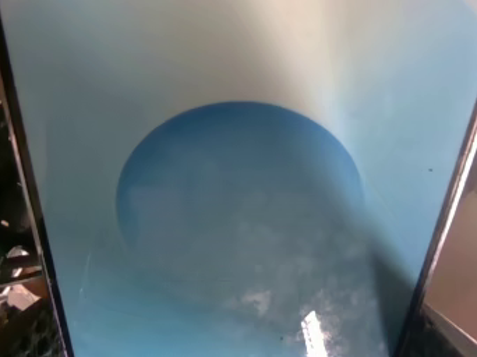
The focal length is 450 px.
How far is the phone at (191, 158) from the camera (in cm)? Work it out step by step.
Real size ≈ 7.2 cm
Edges: (18, 158), (469, 158)
Apparent size = 469 − 18 = 451 px
Depth = focal length × real size / apparent size = 450 × 7.2 / 451 = 7.2 cm
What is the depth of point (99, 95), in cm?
6.8
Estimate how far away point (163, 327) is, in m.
0.086
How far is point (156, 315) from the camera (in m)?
0.085
